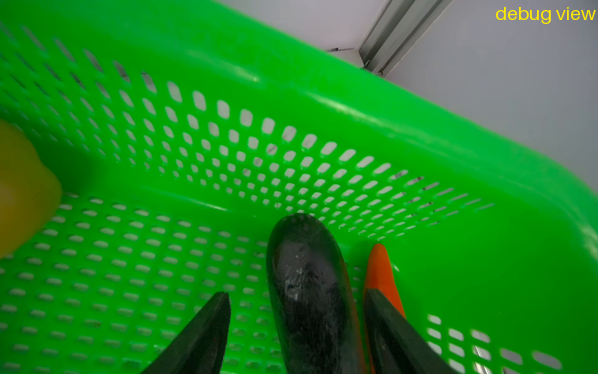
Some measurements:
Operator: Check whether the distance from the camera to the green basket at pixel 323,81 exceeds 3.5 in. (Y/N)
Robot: N.
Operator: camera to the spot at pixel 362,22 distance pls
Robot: Approximately 7.9 in.
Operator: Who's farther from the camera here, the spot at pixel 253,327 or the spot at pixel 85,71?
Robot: The spot at pixel 253,327.
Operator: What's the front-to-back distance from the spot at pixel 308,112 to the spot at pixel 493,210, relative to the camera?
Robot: Approximately 0.9 in.
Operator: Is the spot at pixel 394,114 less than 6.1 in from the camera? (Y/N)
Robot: Y.
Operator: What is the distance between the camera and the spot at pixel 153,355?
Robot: Approximately 4.2 in.
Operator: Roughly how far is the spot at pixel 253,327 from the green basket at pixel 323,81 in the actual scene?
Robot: Approximately 5.0 in.
